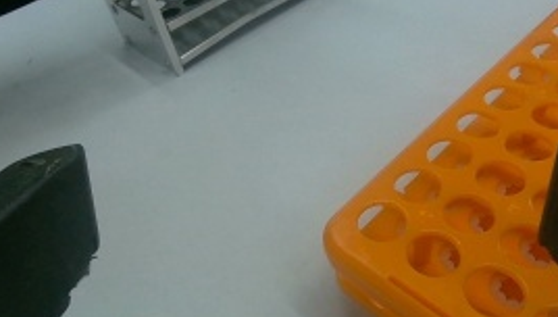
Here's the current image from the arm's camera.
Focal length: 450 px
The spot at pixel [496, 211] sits 16 centimeters from the camera.
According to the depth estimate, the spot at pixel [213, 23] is 37 centimeters from the camera.
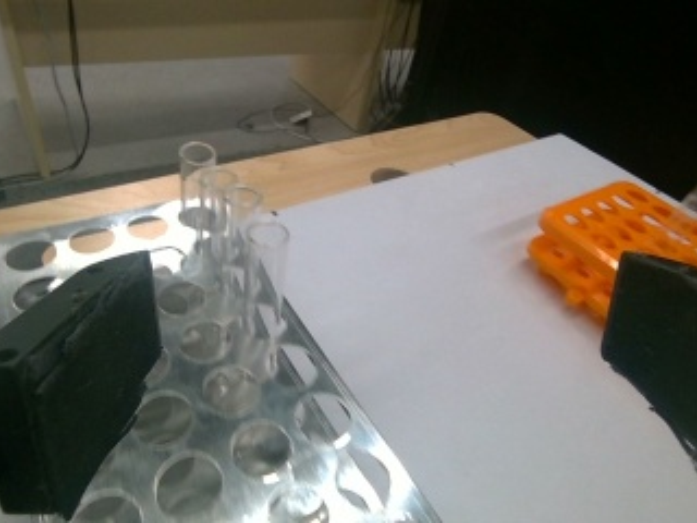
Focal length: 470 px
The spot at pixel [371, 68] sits 179 centimeters from the camera.
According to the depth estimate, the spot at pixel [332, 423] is 16 centimeters from the camera.
